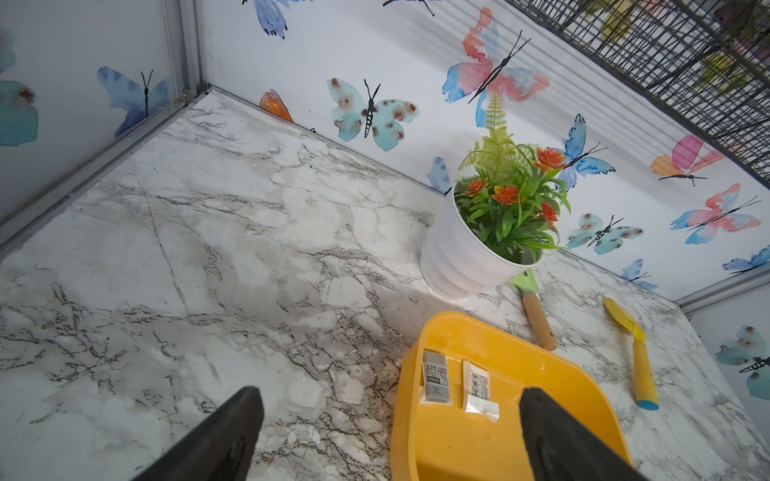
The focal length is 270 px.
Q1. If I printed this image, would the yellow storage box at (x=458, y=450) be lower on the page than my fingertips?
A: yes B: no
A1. A: yes

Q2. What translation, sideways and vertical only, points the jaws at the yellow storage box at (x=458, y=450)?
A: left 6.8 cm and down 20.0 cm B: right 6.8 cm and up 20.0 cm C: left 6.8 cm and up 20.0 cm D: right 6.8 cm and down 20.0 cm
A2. D: right 6.8 cm and down 20.0 cm

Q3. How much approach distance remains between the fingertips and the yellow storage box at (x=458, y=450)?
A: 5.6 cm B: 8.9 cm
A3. B: 8.9 cm

